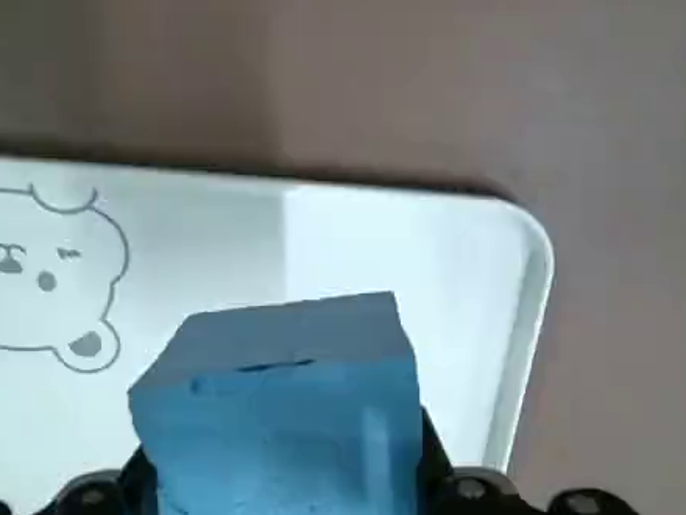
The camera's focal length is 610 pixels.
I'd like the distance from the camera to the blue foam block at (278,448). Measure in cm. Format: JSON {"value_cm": 12.4}
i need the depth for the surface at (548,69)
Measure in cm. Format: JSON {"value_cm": 23.7}
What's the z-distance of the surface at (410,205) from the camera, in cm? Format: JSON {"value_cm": 25.7}
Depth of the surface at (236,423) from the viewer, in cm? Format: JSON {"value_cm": 12.3}
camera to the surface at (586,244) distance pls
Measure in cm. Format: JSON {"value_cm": 26.9}
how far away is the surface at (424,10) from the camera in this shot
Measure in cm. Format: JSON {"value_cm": 22.6}
